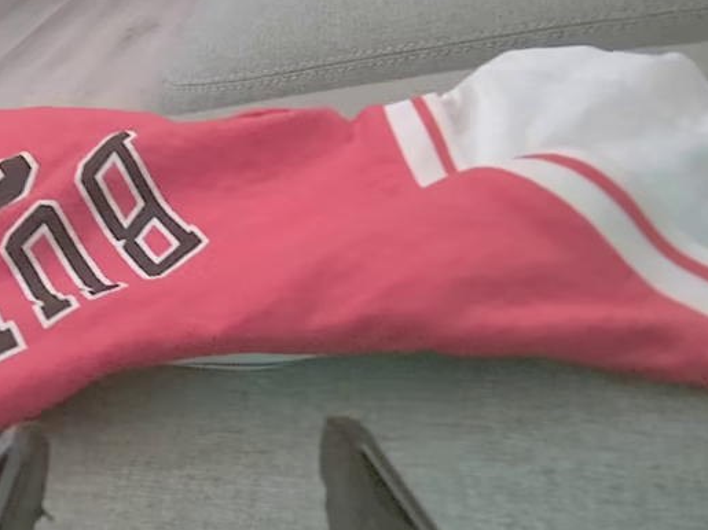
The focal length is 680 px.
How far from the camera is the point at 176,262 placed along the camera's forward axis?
197 millimetres

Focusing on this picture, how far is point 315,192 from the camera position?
0.22 metres

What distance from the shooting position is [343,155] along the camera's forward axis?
9.37 inches

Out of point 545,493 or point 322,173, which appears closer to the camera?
point 545,493

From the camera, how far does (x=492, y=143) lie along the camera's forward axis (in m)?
0.24

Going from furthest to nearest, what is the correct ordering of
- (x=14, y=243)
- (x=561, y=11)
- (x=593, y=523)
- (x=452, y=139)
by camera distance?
(x=561, y=11) → (x=452, y=139) → (x=14, y=243) → (x=593, y=523)

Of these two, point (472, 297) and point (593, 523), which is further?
point (472, 297)

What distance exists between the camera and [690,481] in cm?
14.2

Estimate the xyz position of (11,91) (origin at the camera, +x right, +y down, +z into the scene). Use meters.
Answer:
(-0.886, -0.472, 1.727)

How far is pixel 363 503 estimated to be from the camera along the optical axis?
0.286 ft

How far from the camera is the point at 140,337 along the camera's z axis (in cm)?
15.4

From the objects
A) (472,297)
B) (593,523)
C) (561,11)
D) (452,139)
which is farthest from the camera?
(561,11)

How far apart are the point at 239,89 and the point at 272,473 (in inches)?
16.48

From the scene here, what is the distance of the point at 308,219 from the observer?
0.21 metres

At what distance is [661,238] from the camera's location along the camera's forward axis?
176 mm

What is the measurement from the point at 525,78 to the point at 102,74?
1.65 meters

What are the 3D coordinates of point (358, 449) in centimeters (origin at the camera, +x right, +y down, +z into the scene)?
(0.1, 2.6, 9.8)

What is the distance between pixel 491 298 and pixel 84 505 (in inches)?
3.96

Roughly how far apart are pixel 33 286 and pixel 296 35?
0.38 metres

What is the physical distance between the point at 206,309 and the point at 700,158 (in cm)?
12.4

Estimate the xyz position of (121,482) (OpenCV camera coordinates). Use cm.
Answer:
(-5.2, 5.0, 14.6)

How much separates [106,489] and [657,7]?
45.9cm

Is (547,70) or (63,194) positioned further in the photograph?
(547,70)
